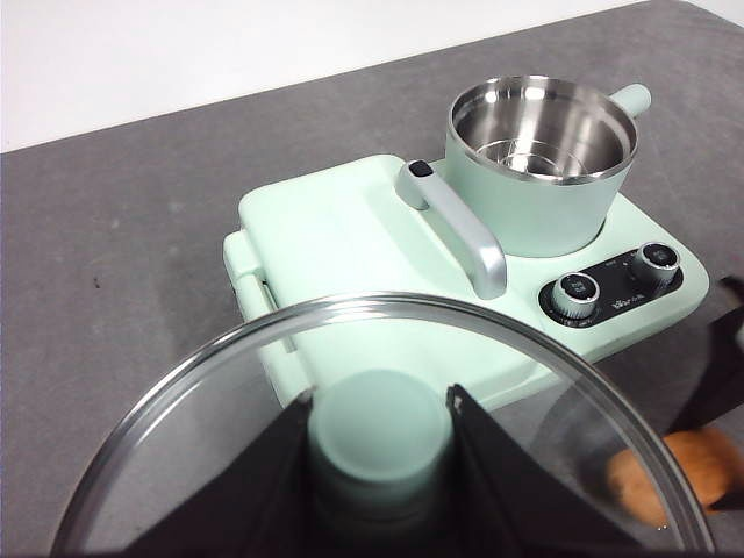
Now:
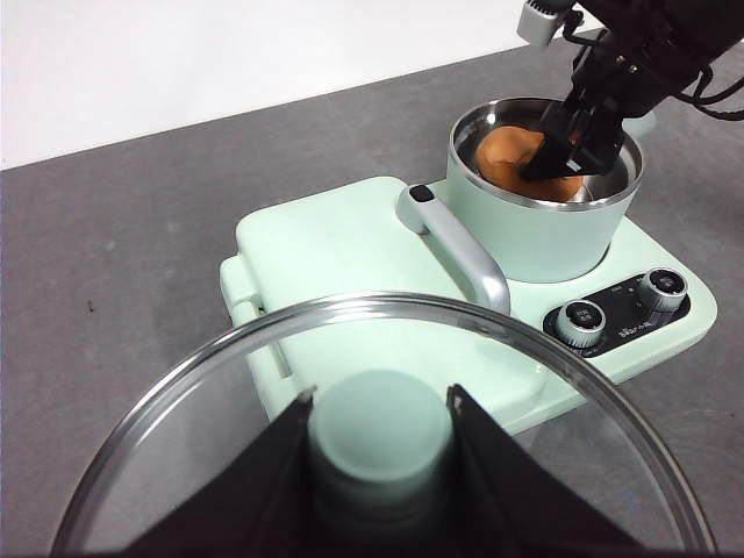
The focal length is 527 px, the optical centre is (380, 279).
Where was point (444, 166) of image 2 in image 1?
[443, 146]
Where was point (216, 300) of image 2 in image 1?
[220, 276]
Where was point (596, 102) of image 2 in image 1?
moved
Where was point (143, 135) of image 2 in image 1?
[145, 117]
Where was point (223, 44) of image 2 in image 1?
[224, 26]
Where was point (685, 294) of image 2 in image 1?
[677, 267]
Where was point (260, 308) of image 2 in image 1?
[264, 282]
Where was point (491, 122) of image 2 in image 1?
[489, 101]
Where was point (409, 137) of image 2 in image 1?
[409, 119]
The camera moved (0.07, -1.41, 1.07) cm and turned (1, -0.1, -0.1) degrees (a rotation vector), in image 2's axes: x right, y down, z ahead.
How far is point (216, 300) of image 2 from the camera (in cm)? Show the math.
Match in image 1: (220, 276)
Lens distortion: small
With the camera's turn undone = (220, 276) rotated by (-1, 0.1, 0.1) degrees = (221, 285)
Disparity in y = 285 - 300 = -15 px
Pixels from centre = 285 - 279 = 6 px
Depth = (focal length · move down - pixels from centre · move ahead) / disparity = (527 · (-1.41) - 6 · 1.07) / (-15) = (-743.07 - 6.42) / (-15) = -749.49 / (-15) = 50.0 cm
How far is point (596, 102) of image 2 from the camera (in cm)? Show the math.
Match in image 1: it moved, so can't triangulate
Depth by eye ≈ 37.9 cm
